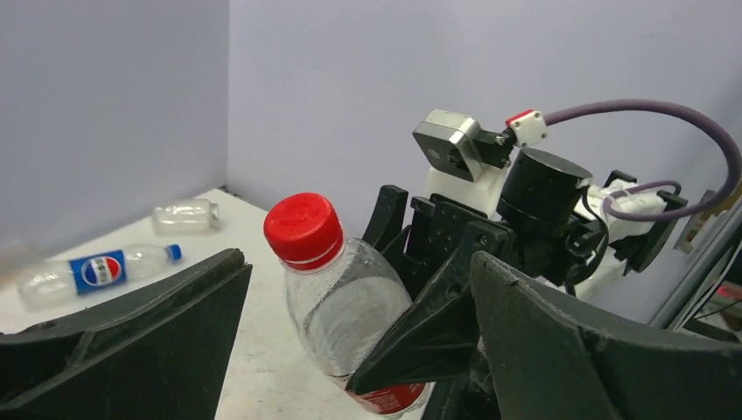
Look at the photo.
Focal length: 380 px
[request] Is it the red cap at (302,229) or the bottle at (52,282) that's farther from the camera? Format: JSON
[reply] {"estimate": "bottle"}
